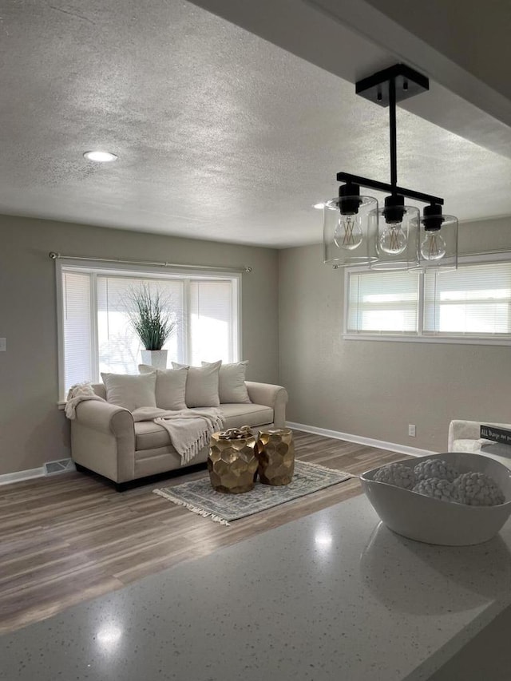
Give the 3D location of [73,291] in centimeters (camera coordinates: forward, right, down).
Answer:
(506, -176, -47)

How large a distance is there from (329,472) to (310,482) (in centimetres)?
36

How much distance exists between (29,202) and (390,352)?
145 inches

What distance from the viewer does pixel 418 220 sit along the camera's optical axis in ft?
5.29

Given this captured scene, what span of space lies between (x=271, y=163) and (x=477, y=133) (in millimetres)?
1511

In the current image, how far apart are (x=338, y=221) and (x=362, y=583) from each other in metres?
0.93

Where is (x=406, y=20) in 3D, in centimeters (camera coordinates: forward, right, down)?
(110, 32, -67)

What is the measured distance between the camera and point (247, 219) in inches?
185

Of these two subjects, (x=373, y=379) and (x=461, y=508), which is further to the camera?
(x=373, y=379)

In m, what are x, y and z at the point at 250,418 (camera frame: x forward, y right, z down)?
(5.21, -0.05, 0.78)

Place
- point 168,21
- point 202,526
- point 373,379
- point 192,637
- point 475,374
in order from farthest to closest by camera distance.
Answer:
1. point 373,379
2. point 475,374
3. point 202,526
4. point 168,21
5. point 192,637

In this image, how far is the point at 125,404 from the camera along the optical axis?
4723 millimetres

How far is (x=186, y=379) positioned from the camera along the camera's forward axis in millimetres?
5297

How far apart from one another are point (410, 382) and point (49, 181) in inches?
149

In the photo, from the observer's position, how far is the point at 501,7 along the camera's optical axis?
1.42m

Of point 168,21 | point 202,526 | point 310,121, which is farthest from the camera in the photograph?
point 202,526

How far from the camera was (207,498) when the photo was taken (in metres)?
4.03

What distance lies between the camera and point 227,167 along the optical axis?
310cm

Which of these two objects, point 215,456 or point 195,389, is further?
point 195,389

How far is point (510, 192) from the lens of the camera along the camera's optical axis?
3.74m

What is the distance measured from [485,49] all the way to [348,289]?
15.0 feet

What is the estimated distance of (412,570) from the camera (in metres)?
1.10

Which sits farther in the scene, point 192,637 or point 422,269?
point 422,269
